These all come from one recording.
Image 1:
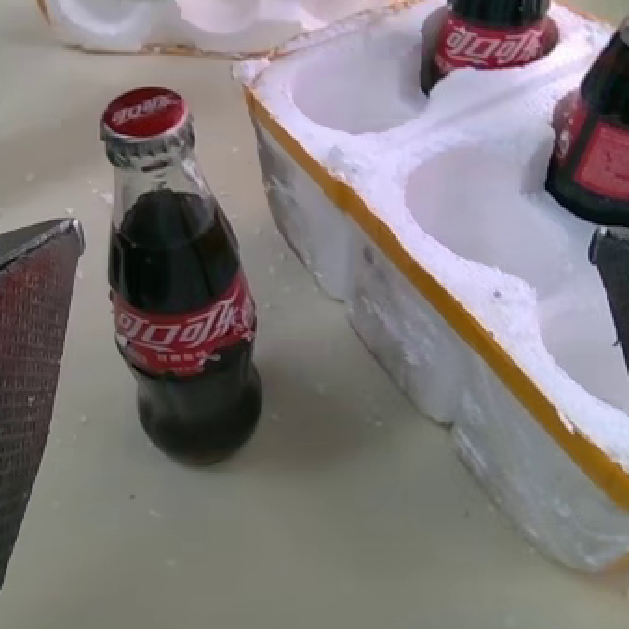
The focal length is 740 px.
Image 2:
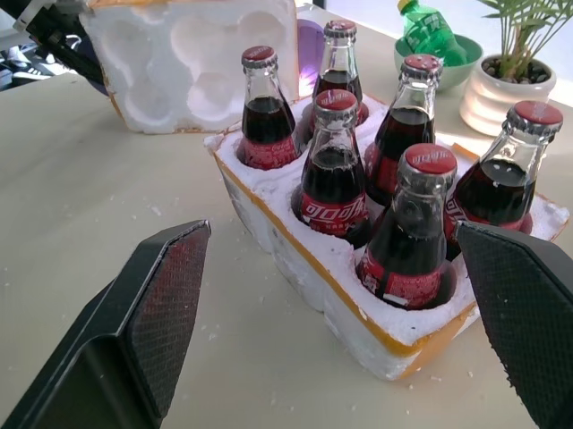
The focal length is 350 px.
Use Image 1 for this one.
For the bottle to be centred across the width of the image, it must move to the right.
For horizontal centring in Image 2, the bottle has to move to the left.
